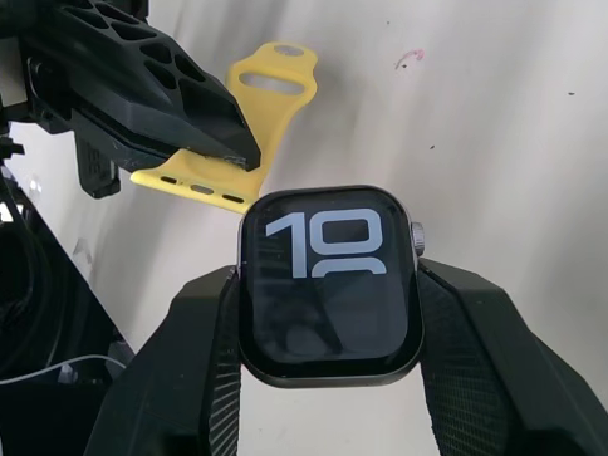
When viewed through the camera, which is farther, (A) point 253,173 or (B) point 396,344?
(A) point 253,173

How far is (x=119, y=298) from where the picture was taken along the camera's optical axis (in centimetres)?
30.9

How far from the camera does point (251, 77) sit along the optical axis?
17.6cm

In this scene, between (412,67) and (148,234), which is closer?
(412,67)

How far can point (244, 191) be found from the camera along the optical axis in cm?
12.5

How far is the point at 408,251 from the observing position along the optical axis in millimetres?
94

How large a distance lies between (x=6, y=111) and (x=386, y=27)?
5.13 inches

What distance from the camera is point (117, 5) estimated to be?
156 millimetres

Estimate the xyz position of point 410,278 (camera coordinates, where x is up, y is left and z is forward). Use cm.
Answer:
(-0.9, -1.9, 9.2)

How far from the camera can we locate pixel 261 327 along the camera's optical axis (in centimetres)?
9.1

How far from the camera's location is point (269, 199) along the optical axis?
0.335 ft

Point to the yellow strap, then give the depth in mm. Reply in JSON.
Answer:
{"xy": [276, 116], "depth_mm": 157}

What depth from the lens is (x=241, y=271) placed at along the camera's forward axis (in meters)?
0.096

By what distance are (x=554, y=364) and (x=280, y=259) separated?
0.159ft

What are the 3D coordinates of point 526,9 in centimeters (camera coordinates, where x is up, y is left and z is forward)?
(6.3, -6.4, 14.6)

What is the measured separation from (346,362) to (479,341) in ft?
0.086

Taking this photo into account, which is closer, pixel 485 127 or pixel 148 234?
pixel 485 127

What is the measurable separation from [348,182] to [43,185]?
14.97 inches
